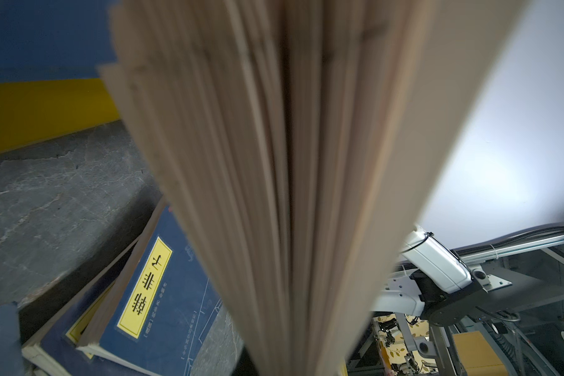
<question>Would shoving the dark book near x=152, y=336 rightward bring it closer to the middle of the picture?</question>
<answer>yes</answer>
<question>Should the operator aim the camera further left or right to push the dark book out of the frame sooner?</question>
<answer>right</answer>
